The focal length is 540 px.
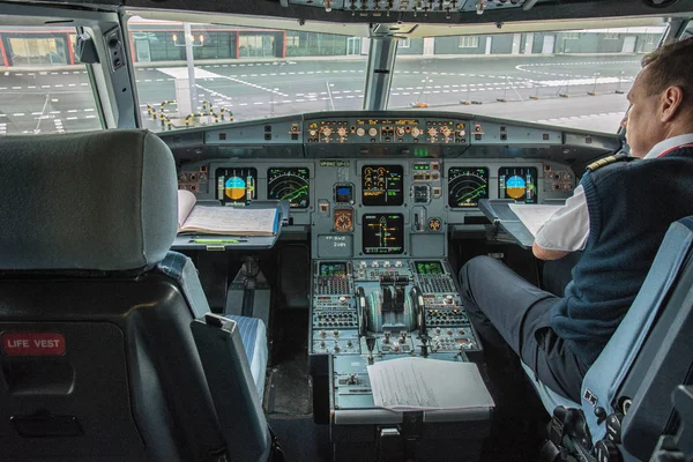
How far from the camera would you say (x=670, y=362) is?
3.80 feet

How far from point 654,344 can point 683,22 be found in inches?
101

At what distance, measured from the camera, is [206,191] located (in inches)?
127

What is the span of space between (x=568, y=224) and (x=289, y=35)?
2.08 metres

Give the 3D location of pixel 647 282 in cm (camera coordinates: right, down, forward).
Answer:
(73, 13, 132)

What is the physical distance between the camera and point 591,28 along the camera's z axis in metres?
3.06

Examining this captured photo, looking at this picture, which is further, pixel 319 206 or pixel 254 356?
pixel 319 206

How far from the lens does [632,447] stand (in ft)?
4.10

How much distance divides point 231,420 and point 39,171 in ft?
2.32

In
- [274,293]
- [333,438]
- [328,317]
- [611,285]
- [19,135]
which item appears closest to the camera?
[19,135]

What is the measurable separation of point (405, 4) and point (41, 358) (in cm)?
210

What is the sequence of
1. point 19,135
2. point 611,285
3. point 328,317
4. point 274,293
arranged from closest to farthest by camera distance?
point 19,135, point 611,285, point 328,317, point 274,293

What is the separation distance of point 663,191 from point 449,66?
253 cm

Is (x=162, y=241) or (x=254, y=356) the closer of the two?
(x=162, y=241)

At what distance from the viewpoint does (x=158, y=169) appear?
104cm

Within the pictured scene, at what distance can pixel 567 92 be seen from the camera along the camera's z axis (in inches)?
160

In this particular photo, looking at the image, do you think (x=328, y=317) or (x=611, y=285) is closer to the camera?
(x=611, y=285)

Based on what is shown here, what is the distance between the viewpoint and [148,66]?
3098 millimetres

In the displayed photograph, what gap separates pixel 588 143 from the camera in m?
3.11

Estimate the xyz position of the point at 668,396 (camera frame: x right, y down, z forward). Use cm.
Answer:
(70, 36, 118)

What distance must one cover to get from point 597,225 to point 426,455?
116cm

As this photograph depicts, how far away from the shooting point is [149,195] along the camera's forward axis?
3.34 feet

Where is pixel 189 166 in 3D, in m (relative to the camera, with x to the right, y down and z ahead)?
(-0.93, -0.38, 3.21)
